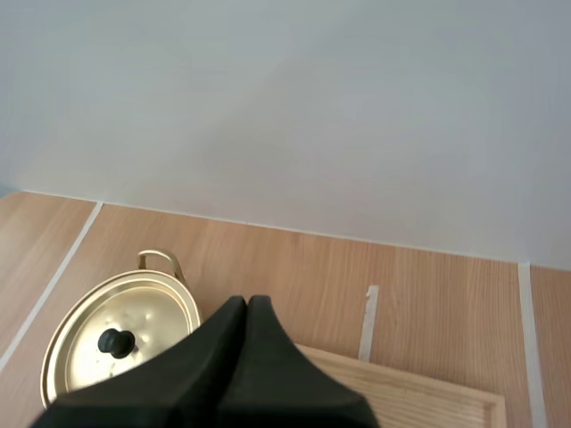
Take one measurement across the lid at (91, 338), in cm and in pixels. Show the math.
True size ≈ 17.0 cm
Endpoints: (41, 371), (184, 281)
Size in pixels = √((184 − 41)² + (371 − 281)²) = 169 px
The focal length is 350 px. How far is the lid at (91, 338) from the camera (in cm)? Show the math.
Depth = focal length × true size ÷ size in pixels = 350 × 17.0 ÷ 169 = 35.2 cm
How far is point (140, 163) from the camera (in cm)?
42.9
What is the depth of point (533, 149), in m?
0.261
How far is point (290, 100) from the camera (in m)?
0.280
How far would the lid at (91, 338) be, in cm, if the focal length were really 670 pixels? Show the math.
Depth = focal length × true size ÷ size in pixels = 670 × 17.0 ÷ 169 = 67.4 cm
